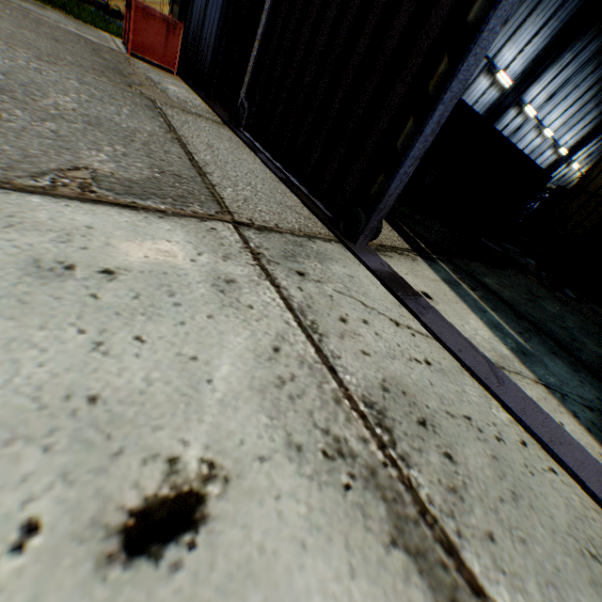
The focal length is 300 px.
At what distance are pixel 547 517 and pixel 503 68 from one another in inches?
855

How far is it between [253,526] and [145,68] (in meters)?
10.1

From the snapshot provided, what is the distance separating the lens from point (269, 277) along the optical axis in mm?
2533

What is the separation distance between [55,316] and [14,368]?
314 millimetres

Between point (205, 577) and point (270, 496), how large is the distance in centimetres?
34

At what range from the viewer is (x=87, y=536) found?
94 centimetres

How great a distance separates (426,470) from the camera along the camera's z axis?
5.53 feet

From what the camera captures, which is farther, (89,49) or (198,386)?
(89,49)

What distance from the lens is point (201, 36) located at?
27.6 feet

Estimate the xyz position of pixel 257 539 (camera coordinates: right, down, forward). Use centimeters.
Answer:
(-16, 88, 112)

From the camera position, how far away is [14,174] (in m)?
2.15

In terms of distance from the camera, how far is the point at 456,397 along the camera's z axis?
92.6 inches

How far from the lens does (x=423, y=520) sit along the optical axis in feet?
4.76

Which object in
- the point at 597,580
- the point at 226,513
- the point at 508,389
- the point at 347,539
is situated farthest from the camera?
the point at 508,389

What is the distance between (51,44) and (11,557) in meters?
7.98

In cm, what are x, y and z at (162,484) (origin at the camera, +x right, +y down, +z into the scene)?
(-52, 68, 112)

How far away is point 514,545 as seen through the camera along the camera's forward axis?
1560 mm

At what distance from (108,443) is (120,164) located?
9.33ft

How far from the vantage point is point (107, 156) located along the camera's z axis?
2.99 m

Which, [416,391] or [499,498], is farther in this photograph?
[416,391]

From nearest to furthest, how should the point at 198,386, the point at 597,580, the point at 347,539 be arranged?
1. the point at 347,539
2. the point at 198,386
3. the point at 597,580

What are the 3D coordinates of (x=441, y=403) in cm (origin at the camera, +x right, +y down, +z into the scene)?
(103, 76, 221)

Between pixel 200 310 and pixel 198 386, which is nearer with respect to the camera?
pixel 198 386
